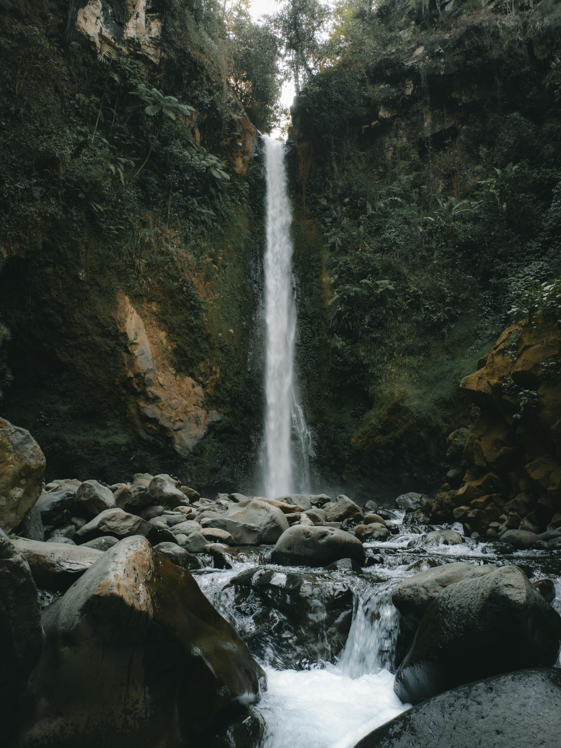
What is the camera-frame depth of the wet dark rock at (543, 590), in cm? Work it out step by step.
Edges: (534, 581), (551, 601)
Real span across the view ≈ 24.6 cm
Span in the image = √((551 - 534)² + (601 - 581)²) = 26 px
Focal length ≈ 420 px
Depth = focal length × real span / span in the image = 420 × 24.6 / 26 = 397.4 cm
